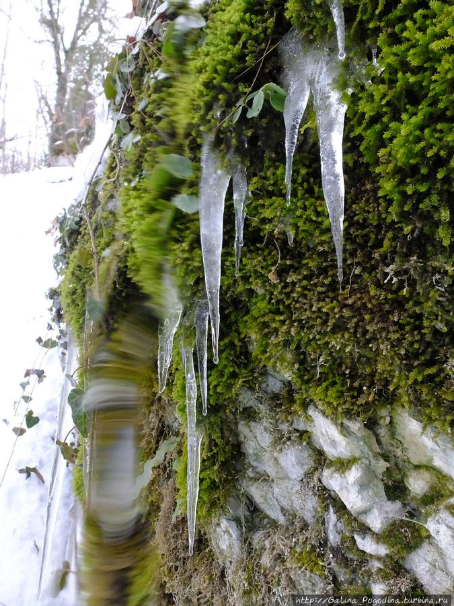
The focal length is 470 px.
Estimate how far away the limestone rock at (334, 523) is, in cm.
50.0
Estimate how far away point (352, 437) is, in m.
0.472
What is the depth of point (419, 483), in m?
0.450
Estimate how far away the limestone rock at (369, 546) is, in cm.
47.0
